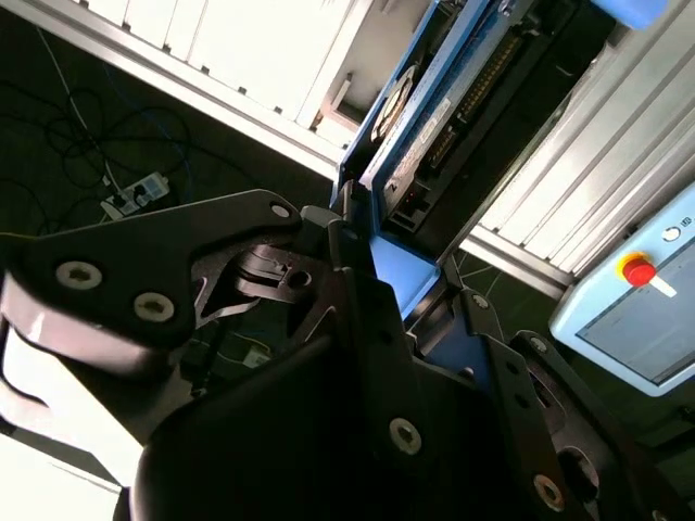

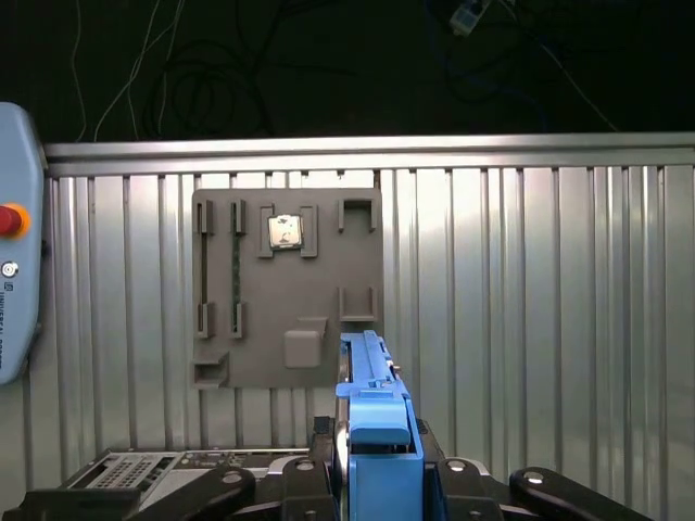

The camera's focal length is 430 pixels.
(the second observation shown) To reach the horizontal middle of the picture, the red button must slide right.
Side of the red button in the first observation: right.
